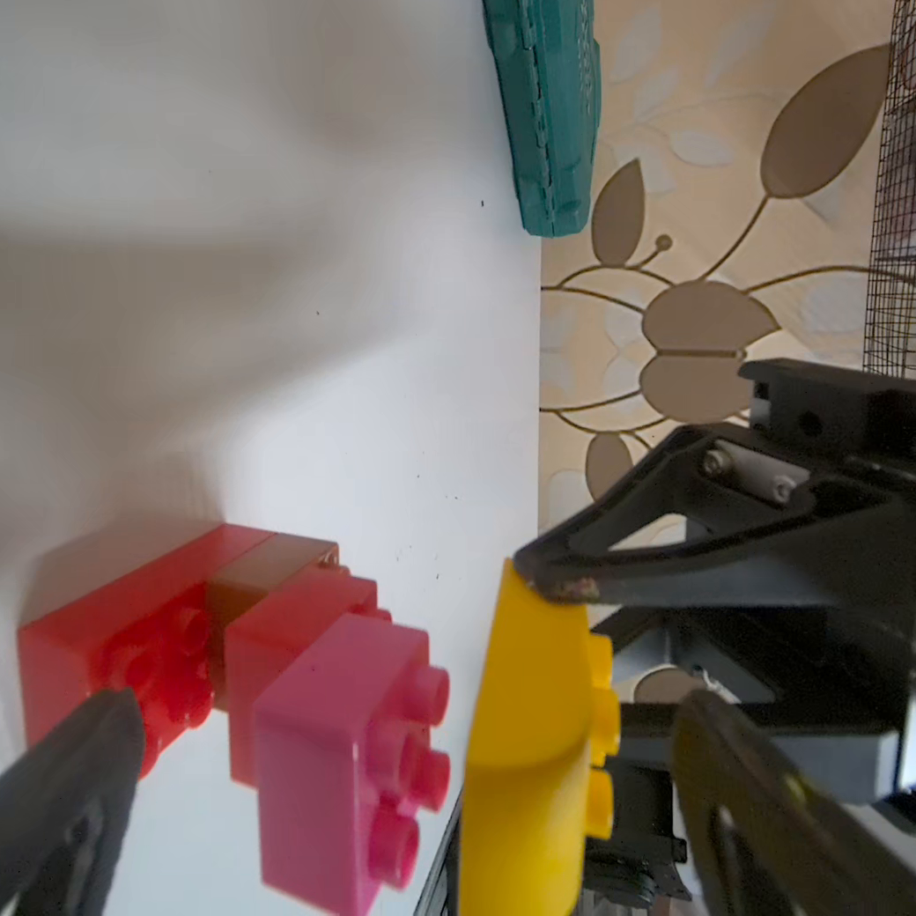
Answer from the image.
The gripper is lined up with the pink brick near column 353, row 708 once it moves 0.9 centimetres to the left and 0.1 centimetres up.
